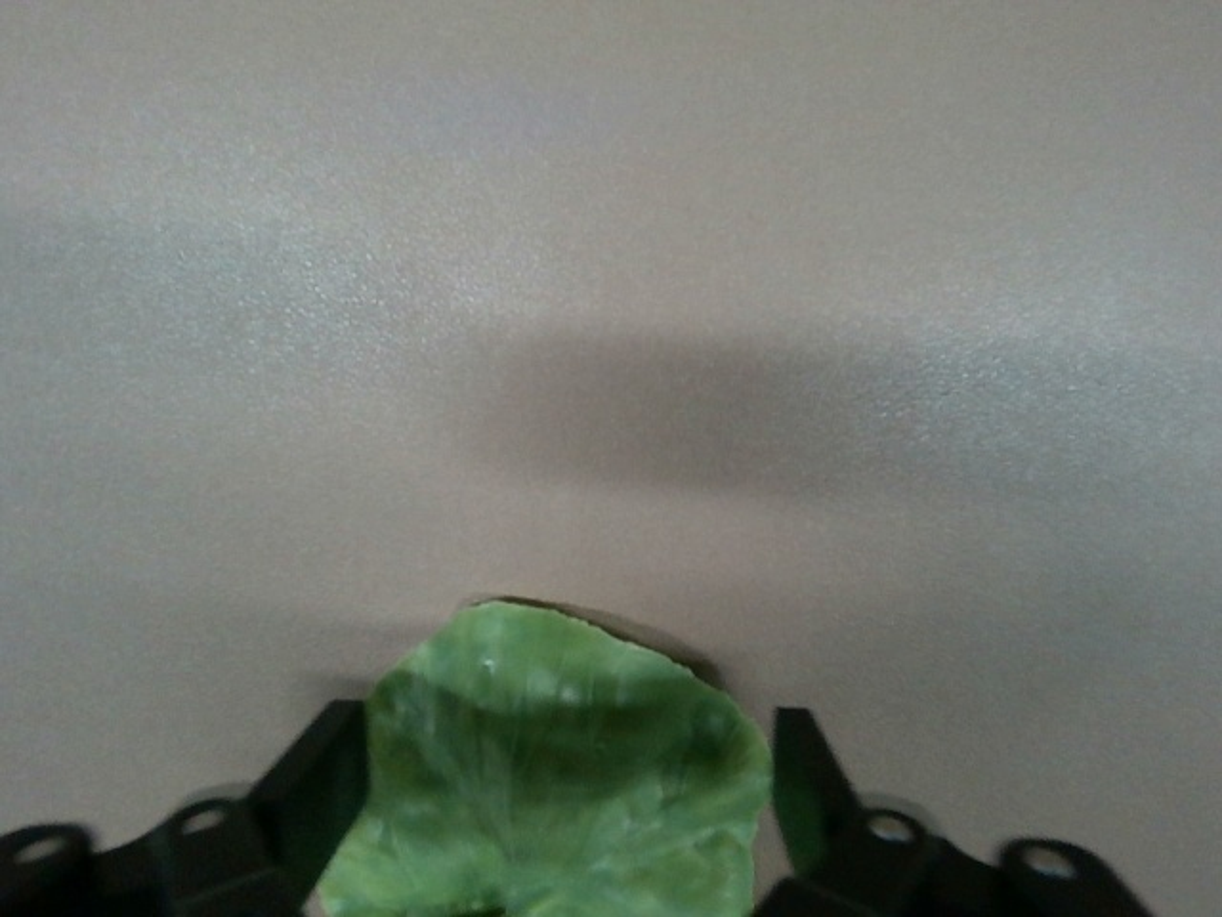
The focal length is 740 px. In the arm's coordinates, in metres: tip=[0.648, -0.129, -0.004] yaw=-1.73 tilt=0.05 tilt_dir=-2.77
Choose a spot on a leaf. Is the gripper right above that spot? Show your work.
Leaf: at (554, 782)
Going straight down, the gripper lands at: (570, 746)
Gap right in the image ≈ -0.003 m
Gap up in the image ≈ 0.000 m
Image right, in the arm's axes = (cos(yaw), sin(yaw)) = (cos(-1.73), sin(-1.73)) = (-0.159, -0.987)
Image up, in the arm's axes = (-sin(yaw), cos(yaw)) = (0.987, -0.159)
Move = gap right × image right + gap up × image up = -0.003 × (-0.159, -0.987) + 0.000 × (0.987, -0.159) = (0.000, 0.003) m
Target = tip + move = (0.648, -0.129) + (0.000, 0.003) = (0.648, -0.126) m
Length of the move = √(0.000² + 0.003²) = 0.003 m
Lined up (within 0.02 m)? 0.003 < 0.02, so yes
